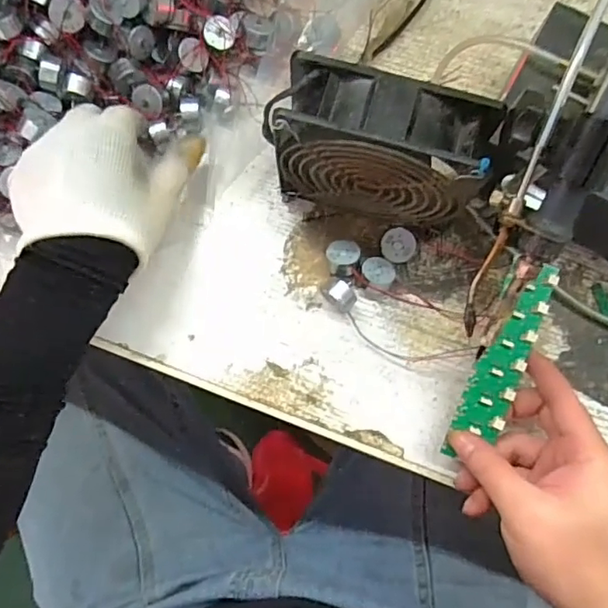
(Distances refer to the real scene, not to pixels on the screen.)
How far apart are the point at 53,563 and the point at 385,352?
0.34 metres

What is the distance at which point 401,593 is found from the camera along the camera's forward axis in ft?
1.57

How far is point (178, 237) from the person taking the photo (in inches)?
15.72

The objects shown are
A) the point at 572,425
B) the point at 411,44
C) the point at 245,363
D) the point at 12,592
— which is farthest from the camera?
the point at 12,592

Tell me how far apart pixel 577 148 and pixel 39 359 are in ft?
1.01

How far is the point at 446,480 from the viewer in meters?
0.37

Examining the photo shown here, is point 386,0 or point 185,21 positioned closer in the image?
point 185,21

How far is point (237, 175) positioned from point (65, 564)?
1.183 feet

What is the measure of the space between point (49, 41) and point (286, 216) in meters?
0.20

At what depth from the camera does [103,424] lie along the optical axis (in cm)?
51.0

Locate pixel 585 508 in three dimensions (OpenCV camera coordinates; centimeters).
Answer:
(14.7, 10.6, 29.5)

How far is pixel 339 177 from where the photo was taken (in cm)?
34.0

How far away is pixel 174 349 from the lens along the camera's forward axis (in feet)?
1.26

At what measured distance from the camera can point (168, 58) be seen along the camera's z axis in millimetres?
401

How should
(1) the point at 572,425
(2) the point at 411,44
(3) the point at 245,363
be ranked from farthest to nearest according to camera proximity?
(2) the point at 411,44
(3) the point at 245,363
(1) the point at 572,425

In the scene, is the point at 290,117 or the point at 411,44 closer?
the point at 290,117

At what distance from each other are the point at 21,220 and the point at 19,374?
0.09m

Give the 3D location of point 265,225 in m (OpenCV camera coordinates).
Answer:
(-0.028, -0.058, 0.402)

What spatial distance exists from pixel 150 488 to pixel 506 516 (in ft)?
1.07

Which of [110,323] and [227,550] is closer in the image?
[110,323]

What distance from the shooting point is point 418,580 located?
47.3 centimetres

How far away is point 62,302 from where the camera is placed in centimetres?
32.0

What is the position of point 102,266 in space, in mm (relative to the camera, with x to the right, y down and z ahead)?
(-120, -22, 323)
